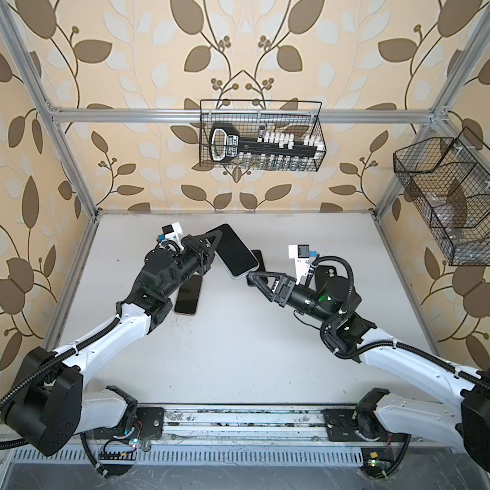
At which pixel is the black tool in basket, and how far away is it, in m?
(226, 145), 0.852 m
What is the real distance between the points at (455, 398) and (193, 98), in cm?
91.7
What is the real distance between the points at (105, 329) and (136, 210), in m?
0.81
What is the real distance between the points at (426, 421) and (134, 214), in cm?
108.2
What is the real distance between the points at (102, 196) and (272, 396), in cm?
95.2
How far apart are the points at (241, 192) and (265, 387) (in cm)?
70.1
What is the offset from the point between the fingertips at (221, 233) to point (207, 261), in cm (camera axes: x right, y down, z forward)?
-3.4, 6.7, -4.7
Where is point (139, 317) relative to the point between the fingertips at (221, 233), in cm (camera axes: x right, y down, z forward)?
-15.8, 16.5, -17.6
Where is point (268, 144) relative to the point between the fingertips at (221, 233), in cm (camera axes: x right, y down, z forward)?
13.2, -25.1, 9.2
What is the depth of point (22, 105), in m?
0.89
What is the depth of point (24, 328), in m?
0.85
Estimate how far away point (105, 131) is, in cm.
99.3
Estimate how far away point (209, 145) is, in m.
0.86
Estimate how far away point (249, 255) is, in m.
0.71
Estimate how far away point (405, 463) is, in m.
0.70
